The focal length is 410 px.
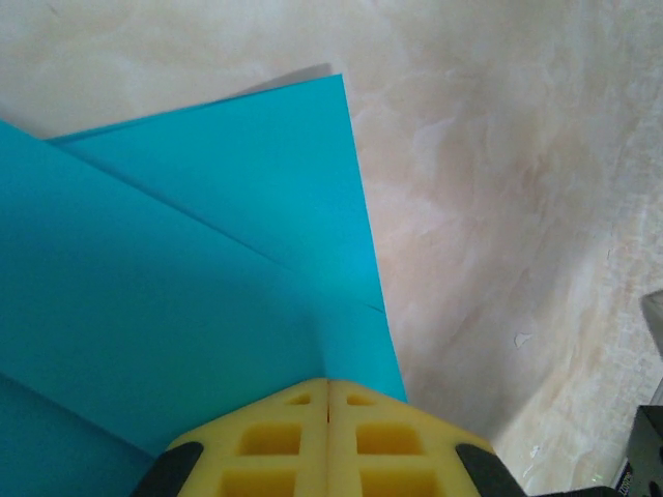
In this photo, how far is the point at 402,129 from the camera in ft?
0.333

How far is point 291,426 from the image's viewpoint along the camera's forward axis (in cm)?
7.2

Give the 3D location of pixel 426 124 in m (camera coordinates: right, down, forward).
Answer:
(0.027, -0.034, 0.108)

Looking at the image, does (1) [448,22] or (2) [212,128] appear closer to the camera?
(2) [212,128]

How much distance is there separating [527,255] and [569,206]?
44 millimetres

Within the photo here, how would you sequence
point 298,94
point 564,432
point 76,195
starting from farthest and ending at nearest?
point 564,432 → point 298,94 → point 76,195

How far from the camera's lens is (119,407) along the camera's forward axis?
6.2 cm

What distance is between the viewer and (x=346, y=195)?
8.8cm

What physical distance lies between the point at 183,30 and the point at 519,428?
199 mm

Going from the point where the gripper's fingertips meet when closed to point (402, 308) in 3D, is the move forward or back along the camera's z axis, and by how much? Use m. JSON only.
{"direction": "forward", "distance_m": 0.018}

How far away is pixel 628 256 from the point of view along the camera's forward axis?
268 mm

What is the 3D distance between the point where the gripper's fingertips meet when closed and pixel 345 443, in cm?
2.9

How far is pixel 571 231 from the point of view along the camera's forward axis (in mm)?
190

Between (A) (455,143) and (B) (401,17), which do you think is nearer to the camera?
(B) (401,17)

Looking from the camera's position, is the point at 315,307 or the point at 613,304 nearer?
the point at 315,307

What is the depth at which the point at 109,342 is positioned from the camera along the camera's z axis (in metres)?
0.060

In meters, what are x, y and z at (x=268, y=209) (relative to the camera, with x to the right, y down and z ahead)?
(-0.010, -0.008, 0.076)

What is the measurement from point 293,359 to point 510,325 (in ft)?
0.362

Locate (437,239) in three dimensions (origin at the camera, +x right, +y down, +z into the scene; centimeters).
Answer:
(3.3, -0.4, 11.8)

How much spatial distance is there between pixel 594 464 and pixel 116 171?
1.170 ft

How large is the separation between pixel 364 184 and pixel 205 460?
0.064 meters

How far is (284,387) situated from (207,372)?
18 millimetres

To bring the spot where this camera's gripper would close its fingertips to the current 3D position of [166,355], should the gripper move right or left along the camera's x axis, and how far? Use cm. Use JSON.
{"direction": "left", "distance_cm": 2.6}

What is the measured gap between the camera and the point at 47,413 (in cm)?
5.7

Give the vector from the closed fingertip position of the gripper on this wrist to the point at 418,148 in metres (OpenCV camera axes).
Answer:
(0.024, -0.061, 0.013)

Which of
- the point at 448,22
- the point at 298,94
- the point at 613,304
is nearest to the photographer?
the point at 298,94

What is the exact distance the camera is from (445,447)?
0.063 m
